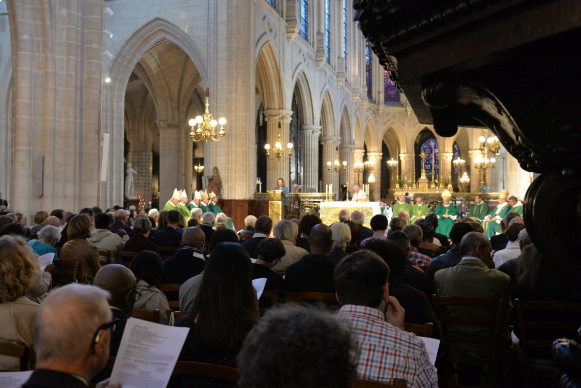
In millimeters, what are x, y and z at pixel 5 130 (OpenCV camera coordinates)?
(-9742, -2157, 18734)

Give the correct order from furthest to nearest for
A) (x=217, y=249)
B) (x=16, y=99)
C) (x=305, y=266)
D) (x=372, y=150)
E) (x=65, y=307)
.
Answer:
(x=372, y=150), (x=16, y=99), (x=305, y=266), (x=217, y=249), (x=65, y=307)

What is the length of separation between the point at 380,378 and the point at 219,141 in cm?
1637

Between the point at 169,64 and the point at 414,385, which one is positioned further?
the point at 169,64

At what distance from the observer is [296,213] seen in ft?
63.3

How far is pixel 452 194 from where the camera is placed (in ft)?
85.6

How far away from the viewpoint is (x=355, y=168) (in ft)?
118

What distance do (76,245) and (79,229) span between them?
169mm

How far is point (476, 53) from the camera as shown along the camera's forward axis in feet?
4.07

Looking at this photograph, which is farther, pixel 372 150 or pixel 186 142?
pixel 372 150

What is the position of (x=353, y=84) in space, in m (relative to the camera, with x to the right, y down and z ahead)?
(4.18, -7.25, 36.28)

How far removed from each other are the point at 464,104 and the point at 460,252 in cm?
342

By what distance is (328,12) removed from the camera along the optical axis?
3166 centimetres

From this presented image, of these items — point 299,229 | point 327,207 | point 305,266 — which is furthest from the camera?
point 327,207

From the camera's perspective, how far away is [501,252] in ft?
19.7

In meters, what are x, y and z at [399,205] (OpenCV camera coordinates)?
(3.52, 0.38, 17.78)

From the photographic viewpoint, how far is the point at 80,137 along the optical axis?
39.3 feet

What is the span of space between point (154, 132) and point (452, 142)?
878 inches

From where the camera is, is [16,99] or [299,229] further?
[16,99]

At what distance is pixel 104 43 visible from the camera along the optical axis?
19188 millimetres

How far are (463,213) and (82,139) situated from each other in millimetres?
17259

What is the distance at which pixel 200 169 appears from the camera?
28594mm

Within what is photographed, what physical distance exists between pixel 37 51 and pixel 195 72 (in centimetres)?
1344
